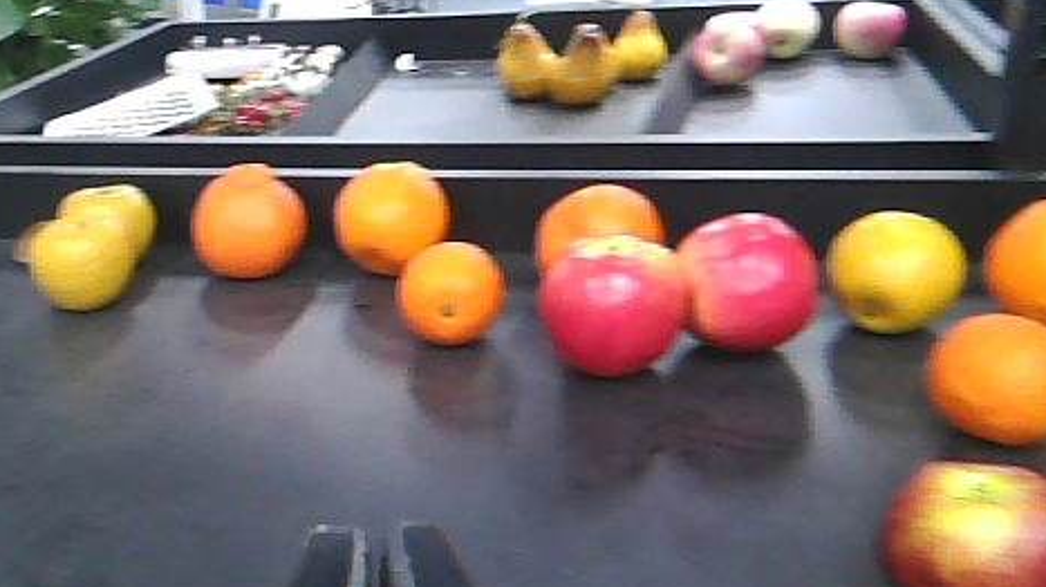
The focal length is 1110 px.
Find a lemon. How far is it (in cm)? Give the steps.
Pixel: (897, 265)
Edge pixels: (897, 211), (897, 332)
Size in the image = 332 - 211 = 121 px
Actual size ≈ 8.3 cm
Distance = focal length * actual size / size in the image = 1110 * 8.3 / 121 = 76.1 cm
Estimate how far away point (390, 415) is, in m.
0.679
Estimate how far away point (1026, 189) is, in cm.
86.3
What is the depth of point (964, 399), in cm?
62.2
